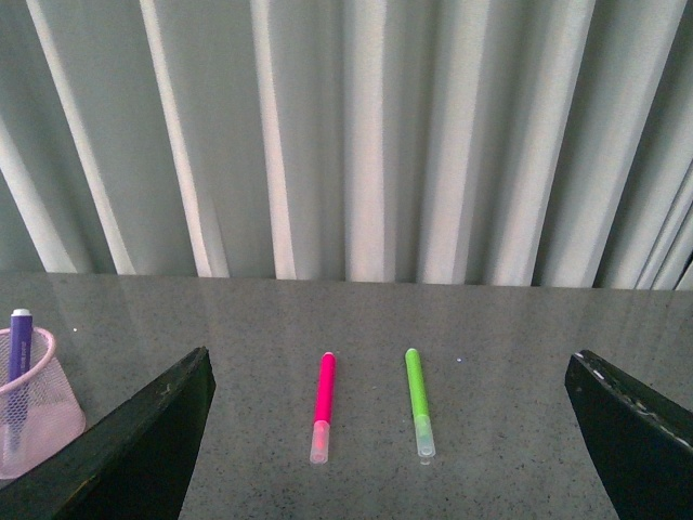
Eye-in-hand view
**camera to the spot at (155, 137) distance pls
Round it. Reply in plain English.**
In camera coordinates, the spot at (155, 137) has a depth of 60 cm.

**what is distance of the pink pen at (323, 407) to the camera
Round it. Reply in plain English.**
The z-distance from the camera to the pink pen at (323, 407) is 42 cm.

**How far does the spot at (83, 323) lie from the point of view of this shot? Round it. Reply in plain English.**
Along the camera's viewing axis, the spot at (83, 323) is 57 cm out.

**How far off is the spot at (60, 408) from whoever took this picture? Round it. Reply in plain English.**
Judging by eye, the spot at (60, 408) is 38 cm from the camera.

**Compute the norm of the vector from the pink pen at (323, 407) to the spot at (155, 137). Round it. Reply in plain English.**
The spot at (155, 137) lies at a distance from the pink pen at (323, 407) of about 44 cm.

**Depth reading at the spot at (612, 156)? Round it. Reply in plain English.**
Seen from the camera, the spot at (612, 156) lies at a depth of 54 cm.

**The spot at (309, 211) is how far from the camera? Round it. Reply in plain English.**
In camera coordinates, the spot at (309, 211) has a depth of 63 cm.

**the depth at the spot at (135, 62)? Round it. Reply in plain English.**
Looking through the camera, the spot at (135, 62) is about 54 cm away.

